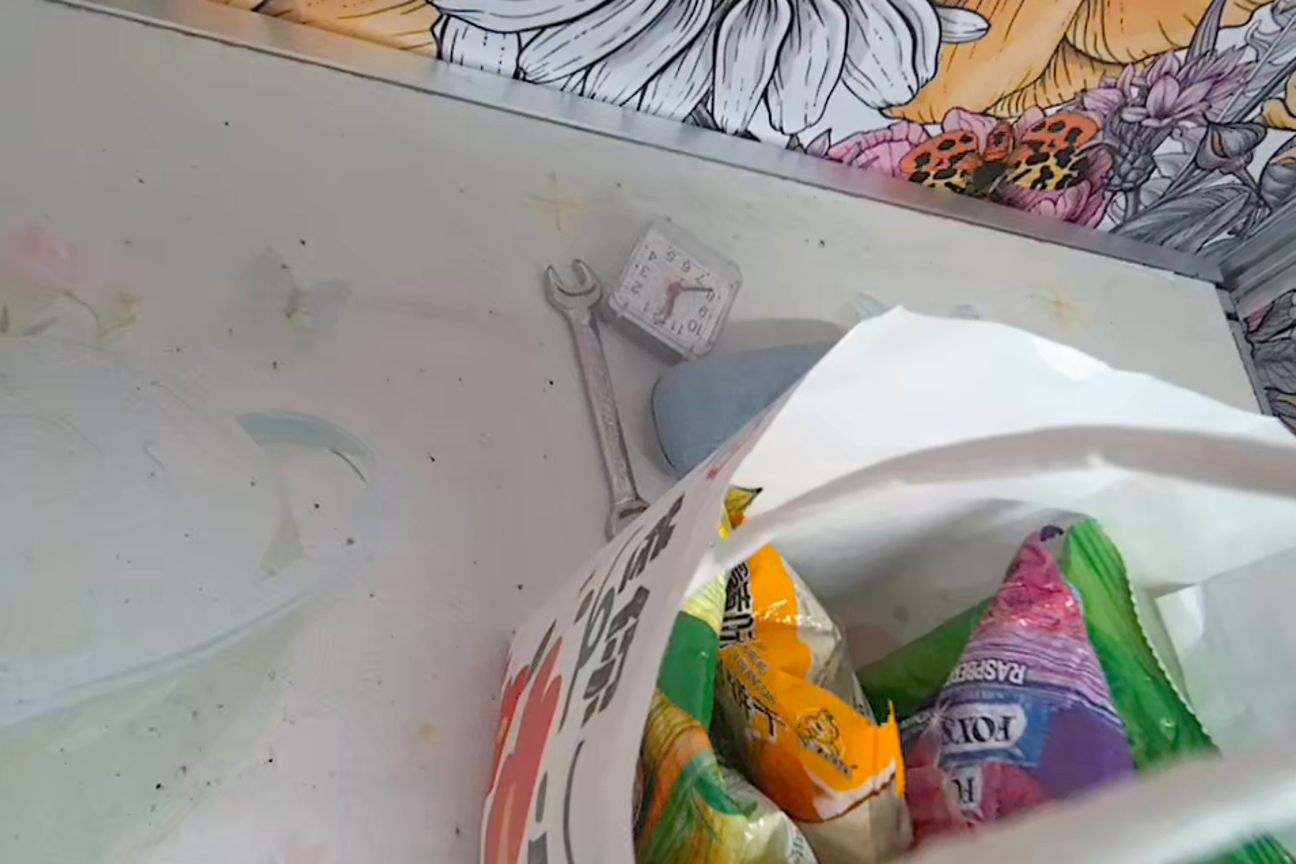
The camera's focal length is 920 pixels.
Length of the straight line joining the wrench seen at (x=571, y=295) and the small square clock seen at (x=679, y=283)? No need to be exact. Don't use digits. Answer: six centimetres
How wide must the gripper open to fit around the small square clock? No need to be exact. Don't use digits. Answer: six centimetres
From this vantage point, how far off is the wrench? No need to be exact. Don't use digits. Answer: forty-seven centimetres
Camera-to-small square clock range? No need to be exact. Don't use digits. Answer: forty-seven centimetres
